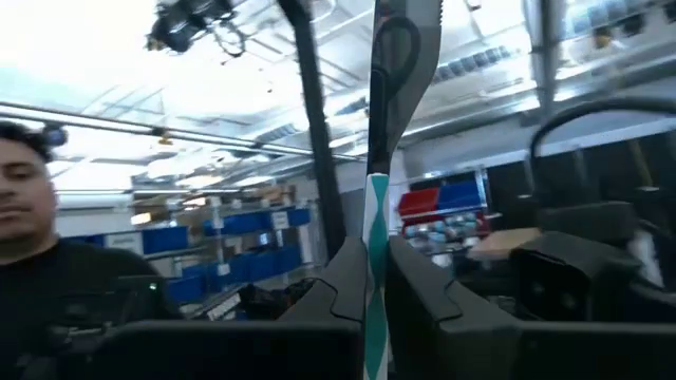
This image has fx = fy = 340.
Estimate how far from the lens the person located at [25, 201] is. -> 0.60 m.
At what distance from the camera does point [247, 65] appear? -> 3.40 m.
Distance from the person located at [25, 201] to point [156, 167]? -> 3.95 m.
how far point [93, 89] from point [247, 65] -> 1.48 m.
